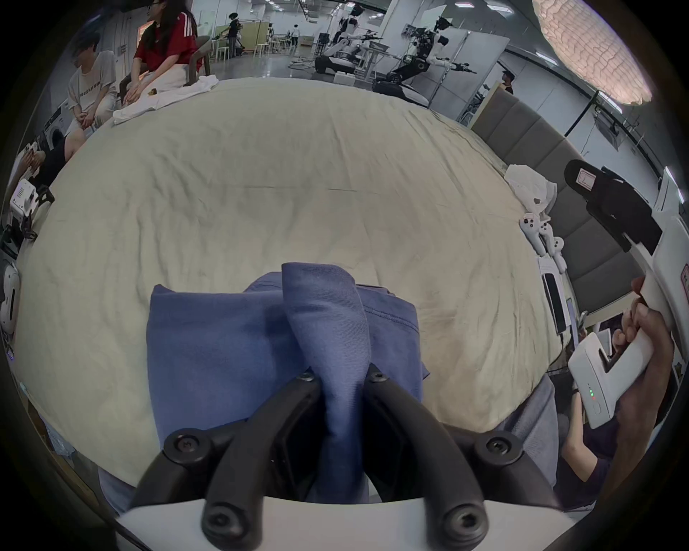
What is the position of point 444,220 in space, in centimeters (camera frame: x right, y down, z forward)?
(16.5, -9.2, 30.5)

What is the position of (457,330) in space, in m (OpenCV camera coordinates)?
(0.137, 0.068, 0.220)

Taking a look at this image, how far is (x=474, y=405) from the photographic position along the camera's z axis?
0.602 feet

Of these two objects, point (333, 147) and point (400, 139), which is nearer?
point (333, 147)

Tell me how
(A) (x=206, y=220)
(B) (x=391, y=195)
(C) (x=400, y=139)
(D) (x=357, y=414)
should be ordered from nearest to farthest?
1. (D) (x=357, y=414)
2. (A) (x=206, y=220)
3. (B) (x=391, y=195)
4. (C) (x=400, y=139)

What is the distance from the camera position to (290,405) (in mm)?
68

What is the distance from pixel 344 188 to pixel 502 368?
34.7 centimetres

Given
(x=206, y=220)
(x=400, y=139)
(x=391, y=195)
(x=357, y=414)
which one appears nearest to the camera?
(x=357, y=414)

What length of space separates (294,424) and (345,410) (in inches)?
1.16

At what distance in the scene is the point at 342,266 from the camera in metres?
0.216

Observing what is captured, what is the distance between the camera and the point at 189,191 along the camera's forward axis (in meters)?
0.202

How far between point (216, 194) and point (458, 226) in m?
0.372

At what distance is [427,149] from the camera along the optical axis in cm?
43.0

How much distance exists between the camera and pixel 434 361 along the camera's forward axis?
197 millimetres

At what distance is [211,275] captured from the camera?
6.78 inches

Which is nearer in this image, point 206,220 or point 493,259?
point 206,220

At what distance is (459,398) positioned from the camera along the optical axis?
0.184 meters

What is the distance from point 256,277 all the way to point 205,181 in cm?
17.0

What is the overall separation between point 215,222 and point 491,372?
393 millimetres

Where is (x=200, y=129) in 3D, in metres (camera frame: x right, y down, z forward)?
(-0.289, -0.292, 0.265)

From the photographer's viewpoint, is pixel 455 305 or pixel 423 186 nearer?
pixel 455 305

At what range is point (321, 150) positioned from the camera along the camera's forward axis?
0.990ft

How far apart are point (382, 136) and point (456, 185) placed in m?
0.201
